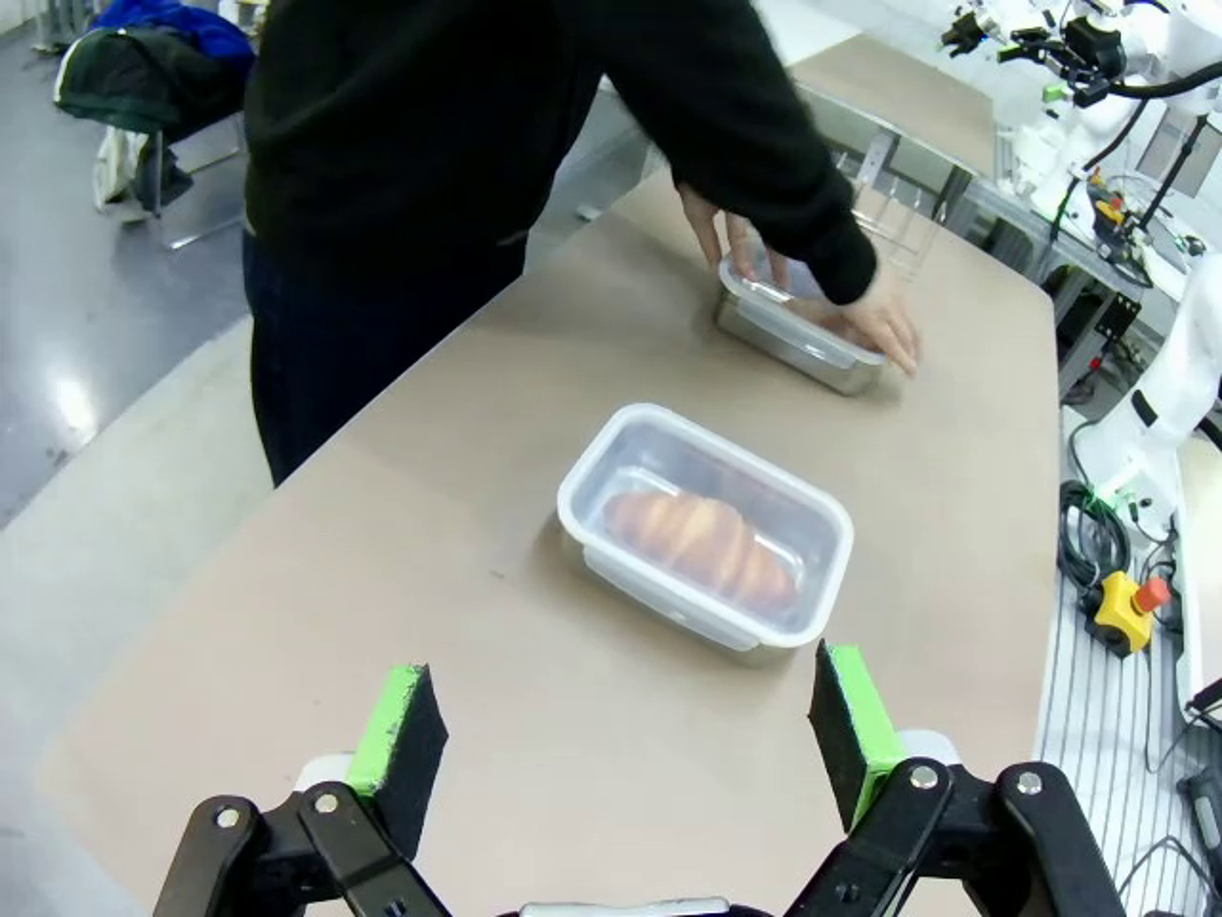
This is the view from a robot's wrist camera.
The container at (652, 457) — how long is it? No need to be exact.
0.19 m
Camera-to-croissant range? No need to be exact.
0.46 m
